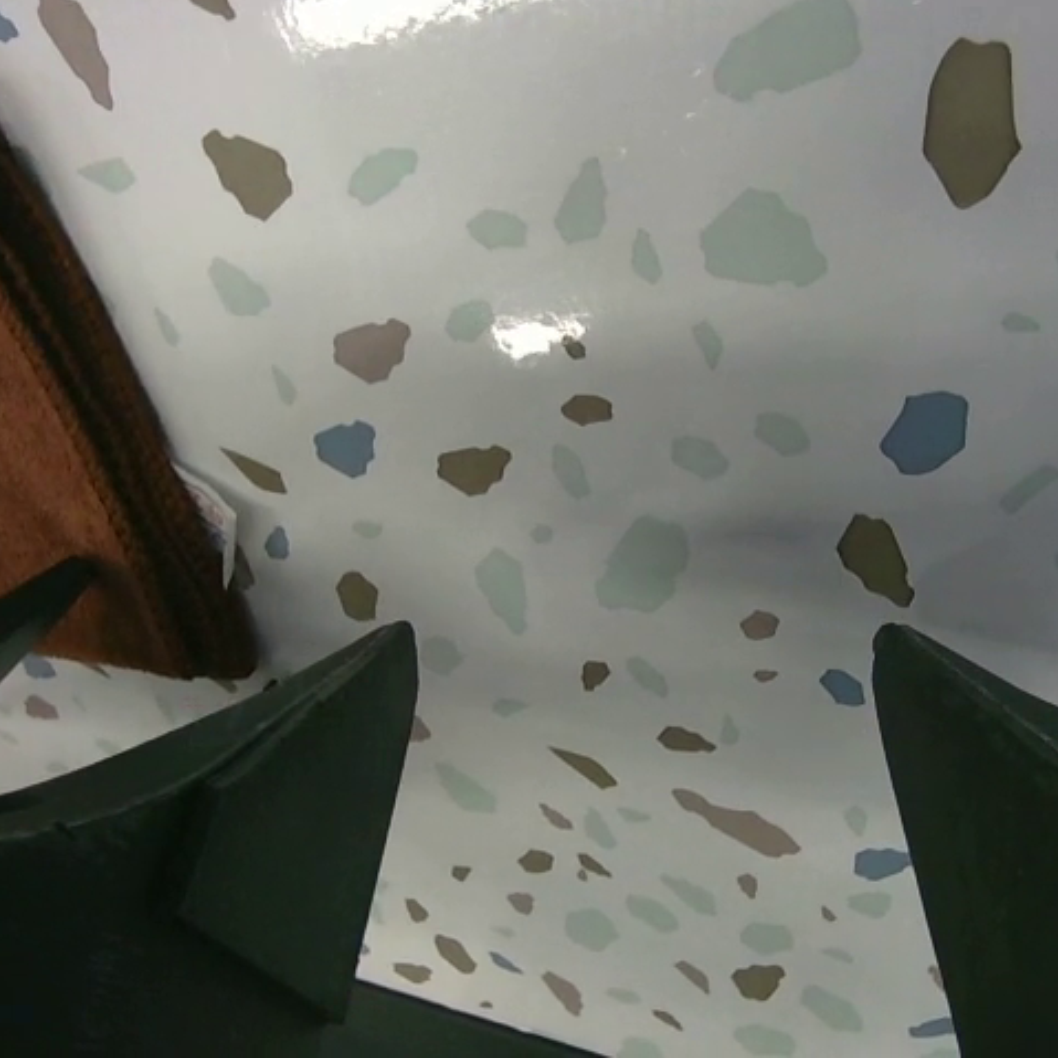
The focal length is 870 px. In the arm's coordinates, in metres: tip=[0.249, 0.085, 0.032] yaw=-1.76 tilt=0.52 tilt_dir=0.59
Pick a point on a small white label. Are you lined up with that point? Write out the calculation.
Small white label: at (219, 517)
Going straight down, the gripper lands at: (695, 569)
Gap right in the picture: about -0.124 m
Gap up in the picture: about -0.012 m (measured in the arm's xy plane; from this camera angle, the point appears above the landing spot)
Picture right, in the arm's axes = (cos(yaw), sin(yaw)) = (cos(-1.76), sin(-1.76)) = (-0.188, -0.982)
Picture up, in the arm's axes = (-sin(yaw), cos(yaw)) = (0.982, -0.188)
Move = gap right * picture right + gap up * picture up = -0.124 * (-0.188, -0.982) + (-0.012) * (0.982, -0.188) = (0.012, 0.124) m
New position = tip + move = (0.249, 0.085) + (0.012, 0.124) = (0.261, 0.209) m
Length of the move = sqrt(0.012^2 + 0.124^2) = 0.125 m
Lined up (within 0.02 m)? 0.125 >= 0.02, so no
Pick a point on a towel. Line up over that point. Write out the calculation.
Towel: at (47, 445)
Going straight down, the gripper lands at: (695, 569)
Gap right in the picture: about -0.158 m
Gap up in the picture: about 0.008 m
Picture right, in the arm's axes = (cos(yaw), sin(yaw)) = (cos(-1.76), sin(-1.76)) = (-0.188, -0.982)
Picture up, in the arm's axes = (-sin(yaw), cos(yaw)) = (0.982, -0.188)
Move = gap right * picture right + gap up * picture up = -0.158 * (-0.188, -0.982) + 0.008 * (0.982, -0.188) = (0.038, 0.154) m
New position = tip + move = (0.249, 0.085) + (0.038, 0.154) = (0.287, 0.239) m
Length of the move = sqrt(0.038^2 + 0.154^2) = 0.159 m
Already lined up (within 0.02 m)? 0.159 >= 0.02, so no
